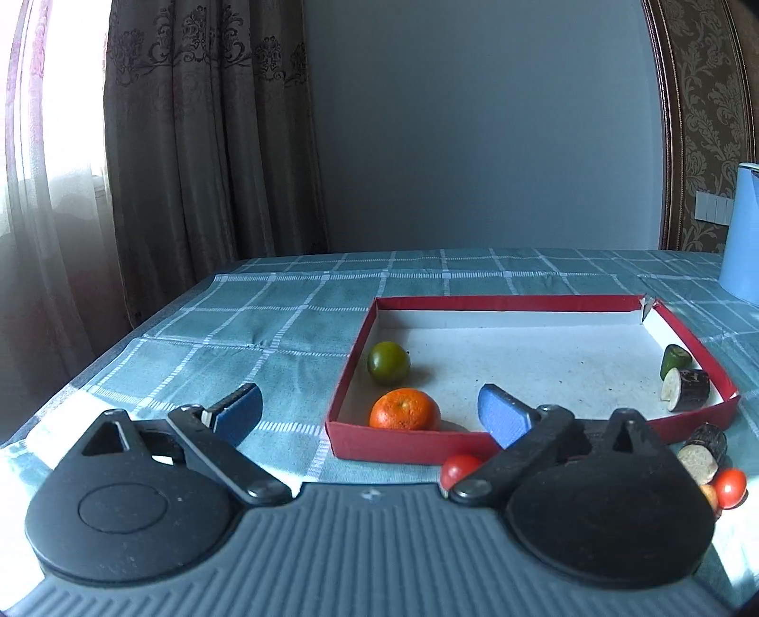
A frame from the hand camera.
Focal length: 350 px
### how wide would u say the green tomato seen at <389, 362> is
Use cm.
3.5 cm.

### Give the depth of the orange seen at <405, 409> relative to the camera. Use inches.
8.1 in.

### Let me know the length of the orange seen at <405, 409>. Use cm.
4.2 cm.

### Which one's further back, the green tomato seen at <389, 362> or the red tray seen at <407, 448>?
The green tomato.

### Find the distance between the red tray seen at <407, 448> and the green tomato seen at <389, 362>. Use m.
0.084 m.

